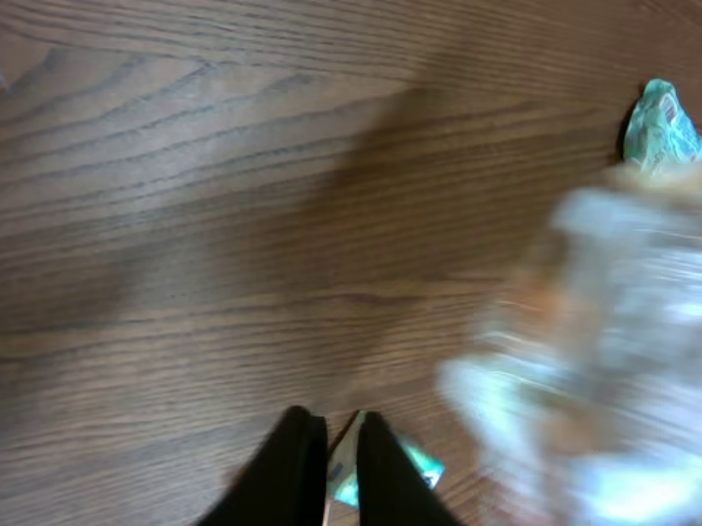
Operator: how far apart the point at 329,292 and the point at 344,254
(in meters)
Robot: approx. 0.024 m
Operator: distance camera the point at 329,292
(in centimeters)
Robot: approx. 28.3 cm
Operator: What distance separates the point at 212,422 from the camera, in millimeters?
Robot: approx. 259 mm
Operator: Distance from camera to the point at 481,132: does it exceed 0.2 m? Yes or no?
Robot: yes
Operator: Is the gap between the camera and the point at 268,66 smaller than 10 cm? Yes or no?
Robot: no
